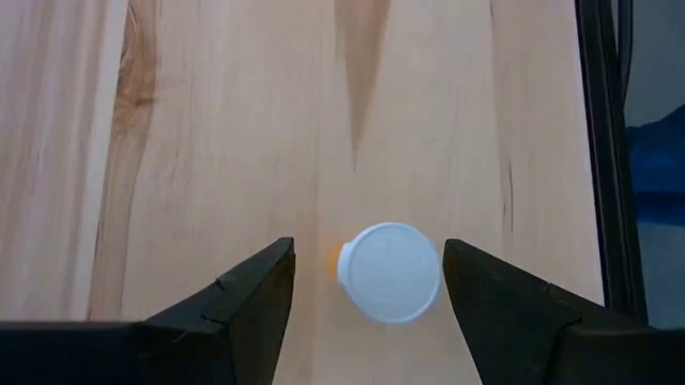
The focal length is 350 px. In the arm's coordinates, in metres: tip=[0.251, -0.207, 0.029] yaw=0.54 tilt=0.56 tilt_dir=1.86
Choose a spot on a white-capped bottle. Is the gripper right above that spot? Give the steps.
White-capped bottle: at (390, 272)
Spot straight below the gripper: (376, 256)
Offset right in the picture ≈ -0.002 m
Offset up in the picture ≈ -0.005 m
Picture right, in the arm's axes = (cos(yaw), sin(yaw)) = (cos(0.54), sin(0.54)) = (0.858, 0.514)
Picture up, in the arm's axes = (-sin(yaw), cos(yaw)) = (-0.514, 0.858)
Move = offset right × picture right + offset up × picture up = -0.002 × (0.858, 0.514) + (-0.005) × (-0.514, 0.858) = (0.001, -0.005) m
Goal = tip + move = (0.251, -0.207) + (0.001, -0.005) = (0.252, -0.212) m
Distance to move = √(0.001² + (-0.005)²) = 0.005 m
Lined up (within 0.02 m)? 0.005 < 0.02, so yes
